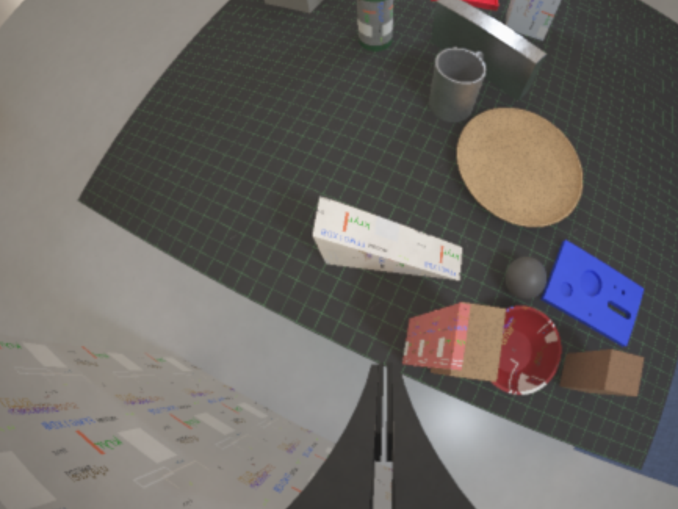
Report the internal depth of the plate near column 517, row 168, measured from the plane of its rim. 19 millimetres
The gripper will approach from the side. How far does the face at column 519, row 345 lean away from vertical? 90 degrees
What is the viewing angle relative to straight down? 17 degrees
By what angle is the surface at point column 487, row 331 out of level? 0 degrees
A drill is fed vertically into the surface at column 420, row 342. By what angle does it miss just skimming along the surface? 11 degrees
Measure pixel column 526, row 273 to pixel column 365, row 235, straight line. 209 millimetres
